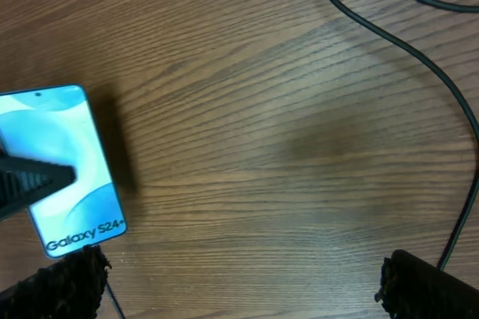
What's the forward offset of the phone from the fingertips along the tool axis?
The forward offset of the phone from the gripper's fingertips along the gripper's pointing direction is 18.4 cm.
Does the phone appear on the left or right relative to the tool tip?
Relative to my fingers, the phone is on my left.
